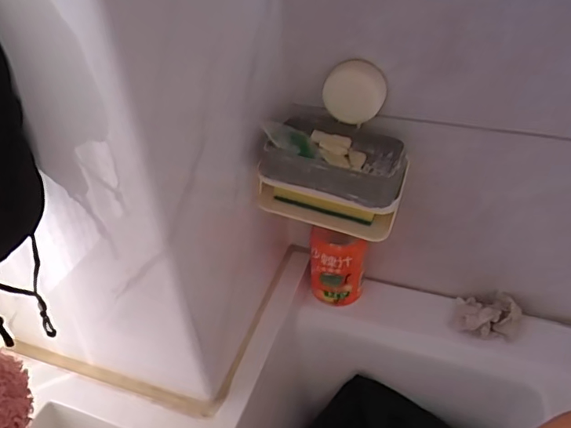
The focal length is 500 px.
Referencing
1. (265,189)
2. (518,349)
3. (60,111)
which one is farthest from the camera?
(518,349)

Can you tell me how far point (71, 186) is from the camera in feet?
1.279

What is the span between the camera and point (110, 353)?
528 mm

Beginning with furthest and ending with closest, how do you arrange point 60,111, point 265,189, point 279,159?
1. point 265,189
2. point 279,159
3. point 60,111

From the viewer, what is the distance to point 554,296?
544mm

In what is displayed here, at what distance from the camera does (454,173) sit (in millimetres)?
497

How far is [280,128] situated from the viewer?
460 mm

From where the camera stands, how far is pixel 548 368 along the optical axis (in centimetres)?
52.3

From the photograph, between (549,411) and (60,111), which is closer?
(60,111)

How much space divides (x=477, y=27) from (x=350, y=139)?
14.1cm

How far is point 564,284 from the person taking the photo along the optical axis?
1.746 feet

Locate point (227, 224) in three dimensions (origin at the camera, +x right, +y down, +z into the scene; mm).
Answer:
(-60, 11, 512)

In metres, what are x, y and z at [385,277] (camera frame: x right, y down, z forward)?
(0.122, 0.077, 0.619)

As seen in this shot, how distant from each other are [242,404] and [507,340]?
289 mm

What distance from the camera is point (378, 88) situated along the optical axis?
447mm

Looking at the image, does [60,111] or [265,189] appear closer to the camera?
[60,111]

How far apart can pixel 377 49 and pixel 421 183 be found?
0.497ft

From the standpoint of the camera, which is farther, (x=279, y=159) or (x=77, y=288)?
(x=77, y=288)

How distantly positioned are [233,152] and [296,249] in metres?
0.201

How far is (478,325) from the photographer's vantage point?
1.763 ft

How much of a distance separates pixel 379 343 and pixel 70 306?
34.9 cm

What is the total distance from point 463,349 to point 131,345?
359 mm

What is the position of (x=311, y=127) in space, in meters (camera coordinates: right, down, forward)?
(0.025, -0.085, 0.488)
